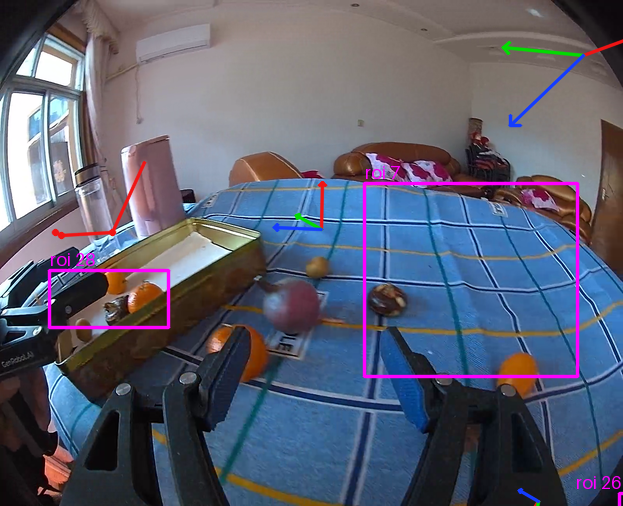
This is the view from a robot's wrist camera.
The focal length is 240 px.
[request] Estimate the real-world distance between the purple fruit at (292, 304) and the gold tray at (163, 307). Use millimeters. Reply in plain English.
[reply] 122 mm
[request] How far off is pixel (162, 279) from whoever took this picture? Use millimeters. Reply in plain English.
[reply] I'd estimate 292 mm.
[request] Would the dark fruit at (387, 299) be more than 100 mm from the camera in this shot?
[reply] Yes
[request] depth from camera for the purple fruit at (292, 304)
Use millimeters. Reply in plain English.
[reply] The camera is 190 mm from the purple fruit at (292, 304).
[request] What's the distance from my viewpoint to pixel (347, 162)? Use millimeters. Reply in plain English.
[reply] About 2447 mm from the camera.
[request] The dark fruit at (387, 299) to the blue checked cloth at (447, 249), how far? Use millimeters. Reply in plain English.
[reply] Estimated: 176 mm.
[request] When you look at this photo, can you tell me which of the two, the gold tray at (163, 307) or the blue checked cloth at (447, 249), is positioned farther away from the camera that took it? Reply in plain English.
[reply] The blue checked cloth lies farther out.
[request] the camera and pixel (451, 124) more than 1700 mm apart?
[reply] Yes
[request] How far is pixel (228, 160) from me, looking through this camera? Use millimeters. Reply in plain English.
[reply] Somewhere near 2220 mm.
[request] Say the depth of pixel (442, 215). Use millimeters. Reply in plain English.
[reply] Its depth is about 367 mm.
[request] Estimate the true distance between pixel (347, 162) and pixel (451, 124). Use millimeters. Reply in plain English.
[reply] About 2318 mm, straight-line.
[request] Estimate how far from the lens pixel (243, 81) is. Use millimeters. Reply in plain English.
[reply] Roughly 1834 mm from the viewpoint.
